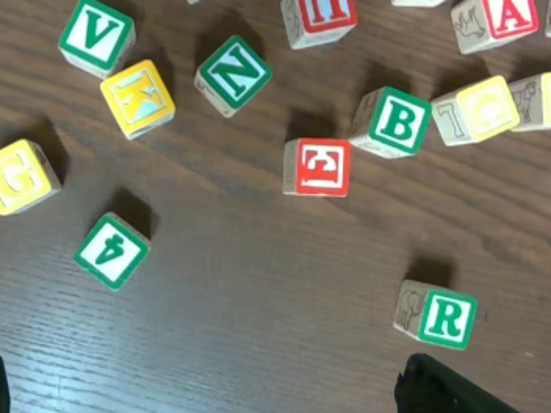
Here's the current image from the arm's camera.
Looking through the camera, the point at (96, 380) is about 11.2 inches away.
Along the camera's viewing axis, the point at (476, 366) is 13.3 inches out.
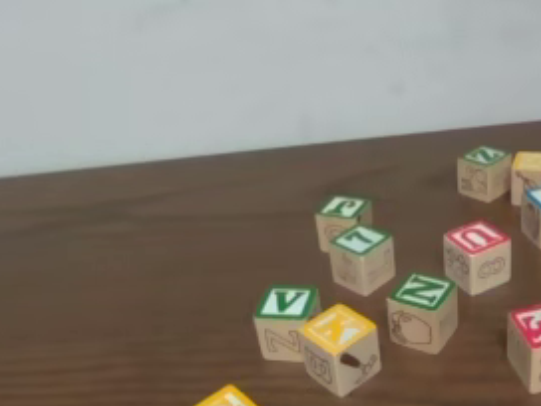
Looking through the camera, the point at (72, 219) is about 22.4 inches away.
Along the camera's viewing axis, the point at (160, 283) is 17.9 inches out.
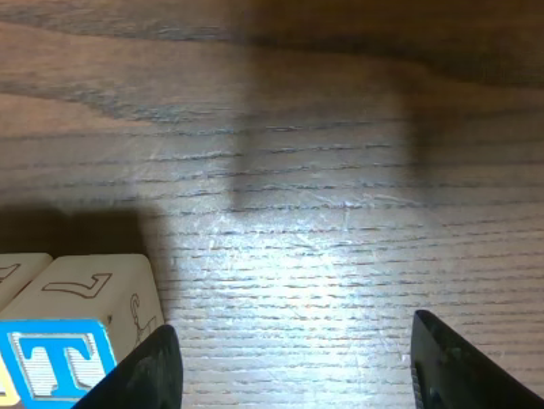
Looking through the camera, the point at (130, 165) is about 4.7 inches away.
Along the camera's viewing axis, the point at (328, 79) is 4.1 inches out.
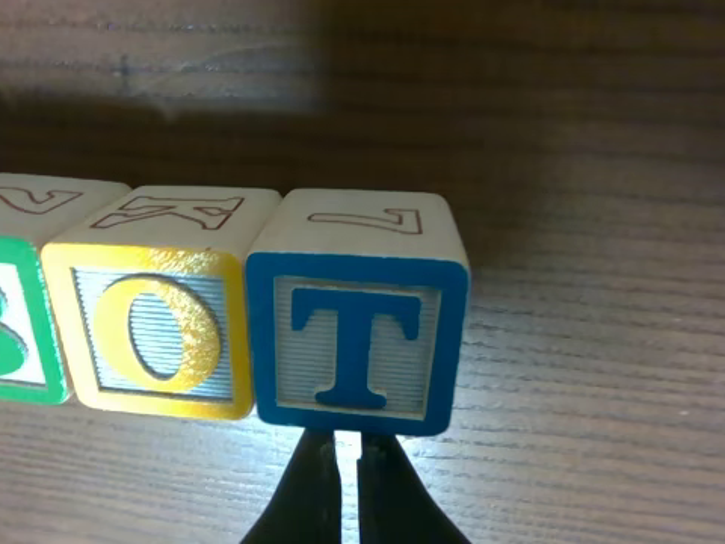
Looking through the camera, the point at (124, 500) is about 5.2 inches away.
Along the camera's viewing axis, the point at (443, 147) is 3.4 inches out.
